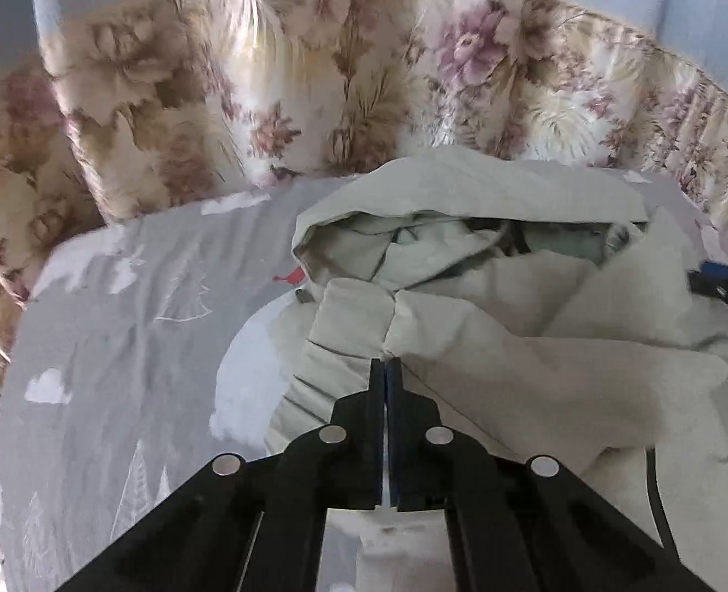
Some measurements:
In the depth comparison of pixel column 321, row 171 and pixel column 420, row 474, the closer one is pixel column 420, row 474.
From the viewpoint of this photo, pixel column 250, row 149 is 12.8 inches away.
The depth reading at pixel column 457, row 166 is 8.6 inches.
